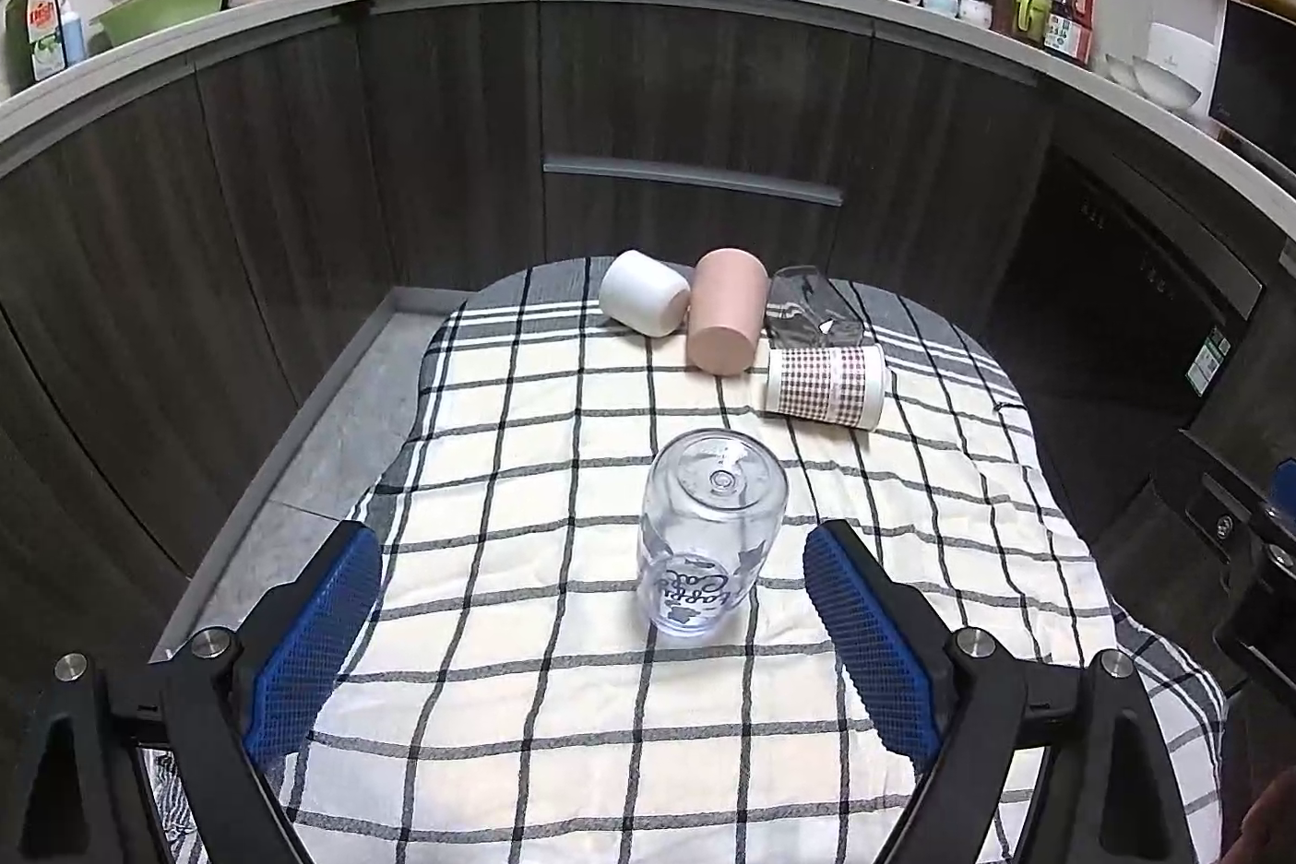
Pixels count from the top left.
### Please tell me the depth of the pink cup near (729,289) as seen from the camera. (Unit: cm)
48.4 cm

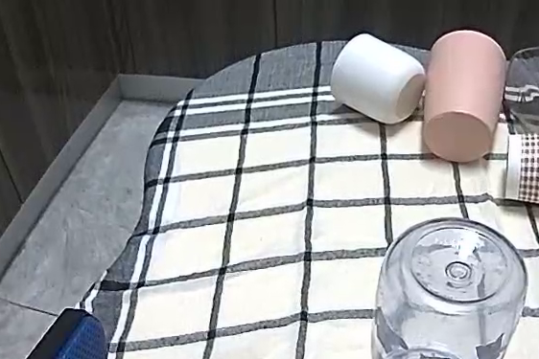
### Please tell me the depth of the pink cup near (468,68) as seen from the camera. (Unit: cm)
48.8 cm

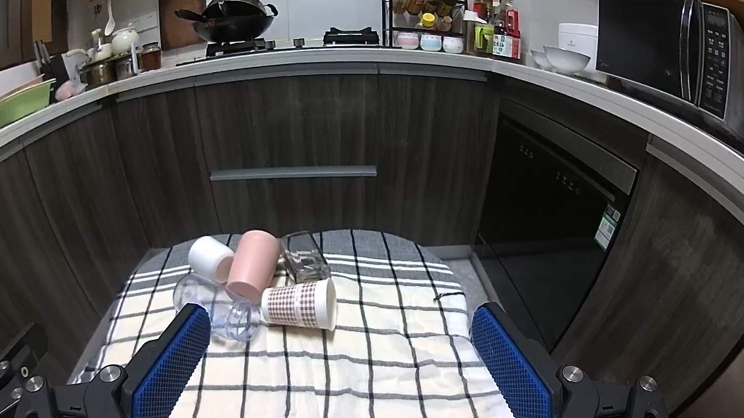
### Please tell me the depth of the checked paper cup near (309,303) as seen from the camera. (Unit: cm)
39.4 cm

